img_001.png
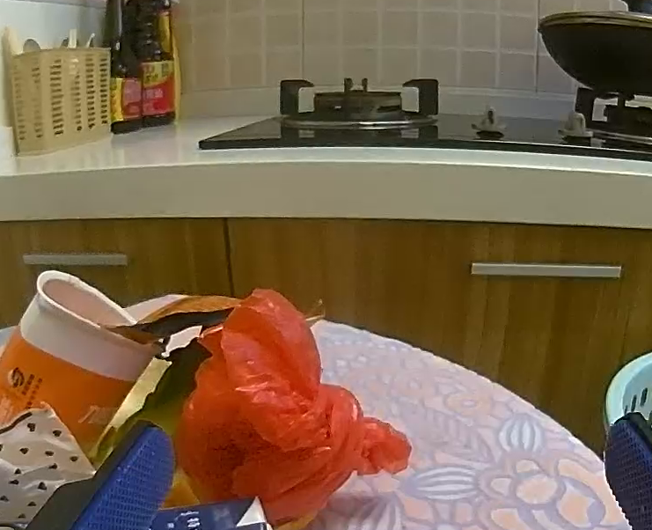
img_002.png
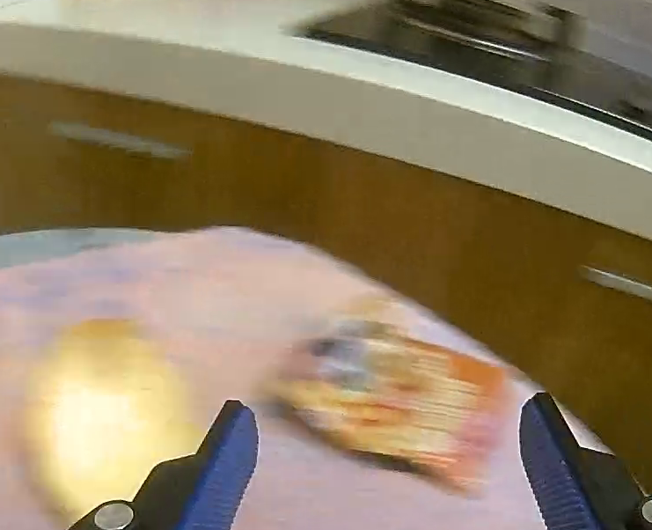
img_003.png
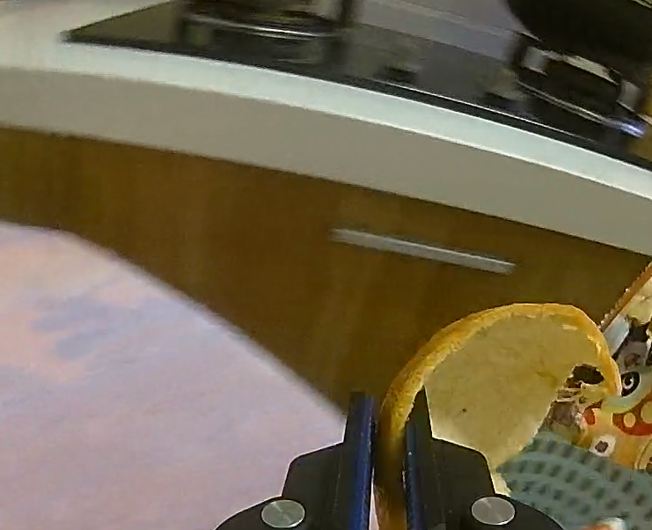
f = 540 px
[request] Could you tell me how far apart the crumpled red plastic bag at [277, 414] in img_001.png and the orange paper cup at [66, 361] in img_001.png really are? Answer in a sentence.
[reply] My estimate is 3.3 inches.
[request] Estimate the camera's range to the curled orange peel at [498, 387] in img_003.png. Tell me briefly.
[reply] Maybe 5.6 inches.
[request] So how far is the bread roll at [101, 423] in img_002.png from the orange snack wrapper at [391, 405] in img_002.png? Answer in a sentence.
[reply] It comes to 5.2 inches.
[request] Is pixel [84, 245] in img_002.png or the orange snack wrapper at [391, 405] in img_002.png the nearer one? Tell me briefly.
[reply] Looks like the orange snack wrapper at [391, 405] in img_002.png.
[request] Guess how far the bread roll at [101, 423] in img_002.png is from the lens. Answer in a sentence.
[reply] It's 8.1 inches away.
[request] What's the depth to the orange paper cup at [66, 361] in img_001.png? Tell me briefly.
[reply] Looks like 6.9 inches.
